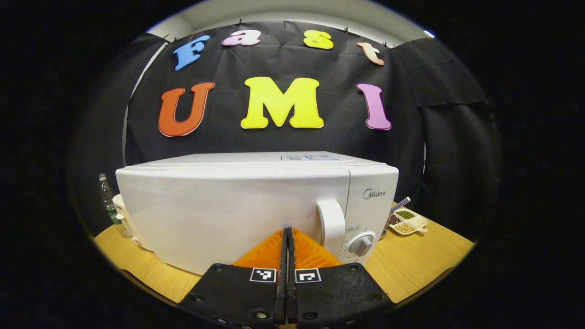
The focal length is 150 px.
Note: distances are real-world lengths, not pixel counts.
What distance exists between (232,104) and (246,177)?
0.532 m

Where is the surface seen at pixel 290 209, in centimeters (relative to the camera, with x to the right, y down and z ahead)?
(0.0, 4.5, 13.2)

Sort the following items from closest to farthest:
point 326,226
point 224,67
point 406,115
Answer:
point 326,226
point 224,67
point 406,115

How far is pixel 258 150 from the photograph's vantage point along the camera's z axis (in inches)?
21.39

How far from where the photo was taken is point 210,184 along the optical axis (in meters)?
0.119

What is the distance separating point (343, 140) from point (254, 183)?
1.708 feet

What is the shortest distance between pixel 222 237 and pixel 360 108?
683 mm

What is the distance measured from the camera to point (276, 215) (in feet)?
0.431

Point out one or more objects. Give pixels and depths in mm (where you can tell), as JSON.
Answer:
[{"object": "wooden table", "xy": [411, 260]}, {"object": "white microwave", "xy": [228, 206], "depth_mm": 124}, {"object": "small white appliance", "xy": [123, 209]}, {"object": "plastic bottle", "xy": [106, 199]}, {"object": "round knob", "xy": [360, 244], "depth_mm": 141}]

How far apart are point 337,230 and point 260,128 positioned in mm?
509

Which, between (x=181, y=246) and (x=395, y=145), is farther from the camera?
(x=395, y=145)

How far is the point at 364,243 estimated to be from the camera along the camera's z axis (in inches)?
5.36

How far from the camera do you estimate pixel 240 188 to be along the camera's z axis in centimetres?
12.3

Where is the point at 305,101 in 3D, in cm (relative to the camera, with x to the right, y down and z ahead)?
(6.5, -30.7, 55.0)

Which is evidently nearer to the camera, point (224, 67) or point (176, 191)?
point (176, 191)

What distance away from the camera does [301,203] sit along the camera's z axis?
0.434 ft

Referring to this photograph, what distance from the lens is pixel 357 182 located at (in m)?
0.136

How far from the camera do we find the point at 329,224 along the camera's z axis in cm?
11.6
